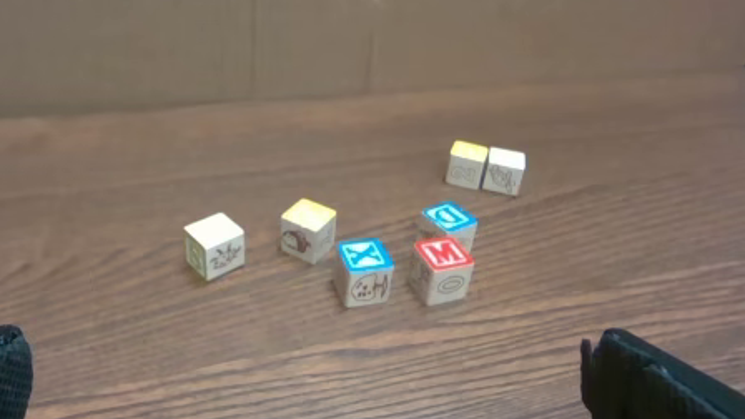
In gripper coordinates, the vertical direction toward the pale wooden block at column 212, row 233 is down.
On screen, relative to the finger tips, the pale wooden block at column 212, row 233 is higher.
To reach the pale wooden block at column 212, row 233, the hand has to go left.
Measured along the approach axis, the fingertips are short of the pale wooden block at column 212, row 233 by 23.3cm.
